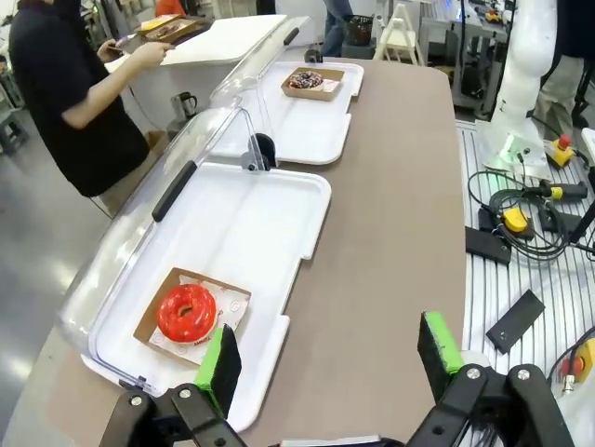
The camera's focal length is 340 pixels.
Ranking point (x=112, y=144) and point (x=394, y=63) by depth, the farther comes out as point (x=394, y=63).
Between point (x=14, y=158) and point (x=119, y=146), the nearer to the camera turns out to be point (x=119, y=146).
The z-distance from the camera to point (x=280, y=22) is 54.9 inches.
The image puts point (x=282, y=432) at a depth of 14.8 inches.
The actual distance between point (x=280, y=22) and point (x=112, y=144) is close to 41.7 inches.
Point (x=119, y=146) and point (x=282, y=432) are 30.8 inches apart.
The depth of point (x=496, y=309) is 23.2 inches.
